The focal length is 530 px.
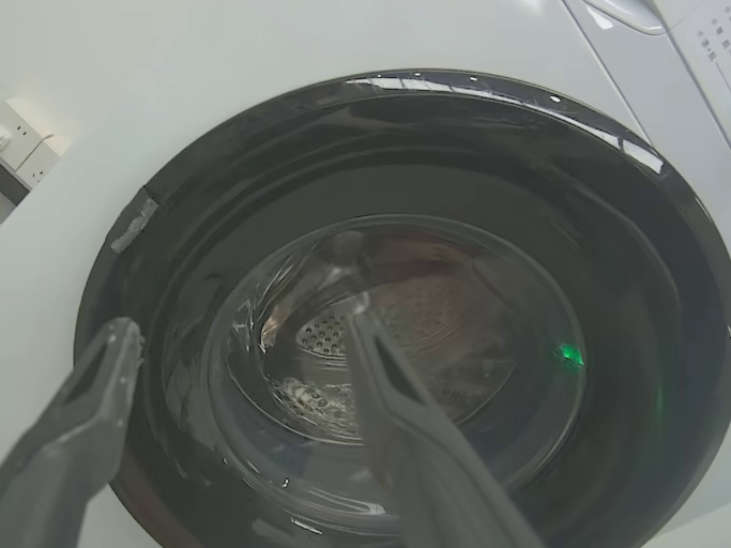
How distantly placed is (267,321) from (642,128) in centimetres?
31.1

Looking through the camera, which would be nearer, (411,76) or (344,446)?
(411,76)

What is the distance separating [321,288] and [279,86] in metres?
0.179

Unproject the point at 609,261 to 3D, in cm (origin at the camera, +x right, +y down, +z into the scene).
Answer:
(16.3, -0.7, 39.6)

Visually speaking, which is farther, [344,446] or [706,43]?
[344,446]

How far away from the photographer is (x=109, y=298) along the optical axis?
1.166ft

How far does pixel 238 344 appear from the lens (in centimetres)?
45.0

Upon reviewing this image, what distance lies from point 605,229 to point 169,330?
12.34 inches

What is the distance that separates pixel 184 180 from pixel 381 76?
13.9cm

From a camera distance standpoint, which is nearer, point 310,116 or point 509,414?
point 310,116

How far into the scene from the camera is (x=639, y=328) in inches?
16.35

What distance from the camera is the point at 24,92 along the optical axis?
0.860m

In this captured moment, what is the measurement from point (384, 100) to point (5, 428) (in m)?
0.441

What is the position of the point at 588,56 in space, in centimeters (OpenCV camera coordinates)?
(14.0, -13.9, 37.3)

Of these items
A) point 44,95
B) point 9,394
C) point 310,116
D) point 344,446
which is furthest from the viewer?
point 44,95

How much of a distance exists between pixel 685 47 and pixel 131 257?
1.334 ft

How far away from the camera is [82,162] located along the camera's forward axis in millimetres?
347

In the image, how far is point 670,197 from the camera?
37.1cm

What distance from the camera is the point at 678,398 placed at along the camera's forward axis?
16.63 inches

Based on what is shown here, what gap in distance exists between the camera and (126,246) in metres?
0.340

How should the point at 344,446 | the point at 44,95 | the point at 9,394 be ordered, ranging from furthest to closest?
1. the point at 44,95
2. the point at 344,446
3. the point at 9,394

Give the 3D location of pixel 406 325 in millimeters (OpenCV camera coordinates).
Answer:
(34, 46, 477)

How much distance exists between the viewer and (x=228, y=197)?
34.5cm
